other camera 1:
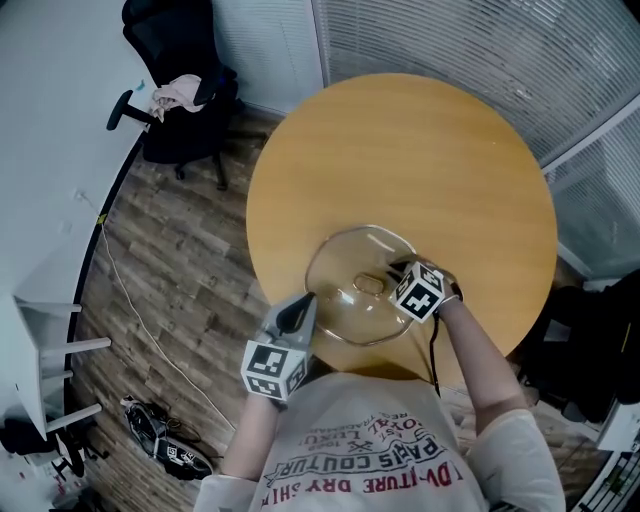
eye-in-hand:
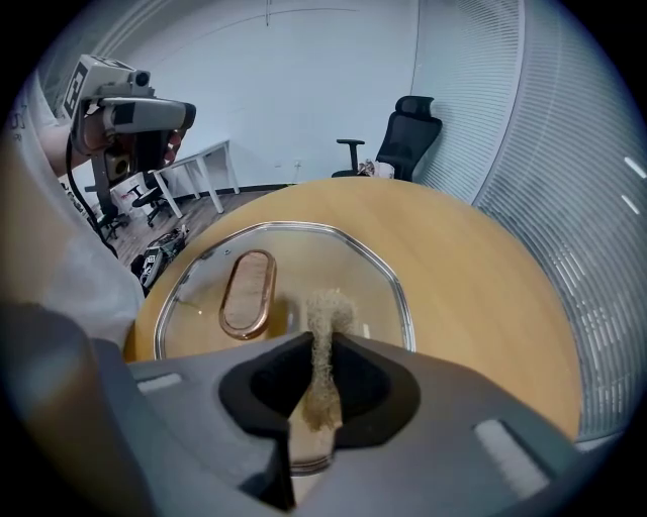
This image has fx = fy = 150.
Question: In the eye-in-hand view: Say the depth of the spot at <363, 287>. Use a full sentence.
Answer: Relative to the camera, the spot at <363, 287> sits at a depth of 19 cm.

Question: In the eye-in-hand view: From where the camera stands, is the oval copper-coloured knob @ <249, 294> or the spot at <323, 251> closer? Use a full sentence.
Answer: The nearer to the camera, of the oval copper-coloured knob @ <249, 294> and the spot at <323, 251>, is the oval copper-coloured knob @ <249, 294>.

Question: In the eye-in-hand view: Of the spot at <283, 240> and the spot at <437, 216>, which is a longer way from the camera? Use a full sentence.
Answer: Comparing how far the spot at <283, 240> and the spot at <437, 216> are from the camera, the farther is the spot at <437, 216>.

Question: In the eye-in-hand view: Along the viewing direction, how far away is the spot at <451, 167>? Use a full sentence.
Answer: The picture puts the spot at <451, 167> at a depth of 72 cm.

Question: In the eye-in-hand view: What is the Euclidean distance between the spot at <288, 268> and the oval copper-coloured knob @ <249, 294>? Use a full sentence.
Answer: The actual distance between the spot at <288, 268> and the oval copper-coloured knob @ <249, 294> is close to 10 cm.

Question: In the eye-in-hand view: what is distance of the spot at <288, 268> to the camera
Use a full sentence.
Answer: The z-distance from the camera to the spot at <288, 268> is 20 cm.

